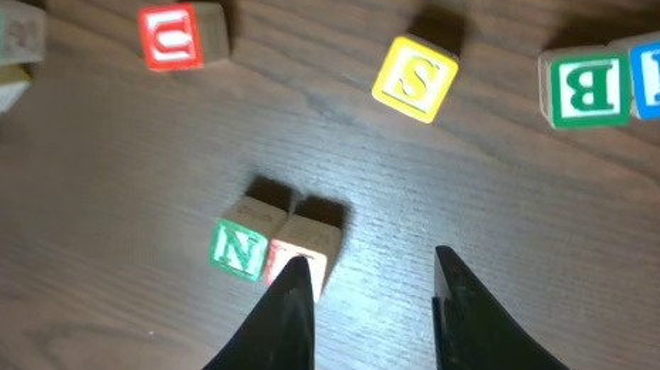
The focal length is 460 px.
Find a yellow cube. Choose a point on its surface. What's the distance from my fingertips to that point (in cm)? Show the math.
Where the fingertips would meet: pixel (358, 288), depth ≈ 9.5 cm
Yellow cube: pixel (418, 71), depth ≈ 20.0 cm
Forward = object depth - fingertip depth = 20.0 - 9.5 = 10.5 cm
Right of the fingertips ≈ 2.6 cm
Down from the fingertips ≈ -5.6 cm
Distance = √(forward² + right² + down²) = √(10.5² + 2.6² + (-5.6)²) = 12.2 cm
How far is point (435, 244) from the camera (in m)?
0.250
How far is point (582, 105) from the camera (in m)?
0.189
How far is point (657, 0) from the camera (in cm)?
20.1
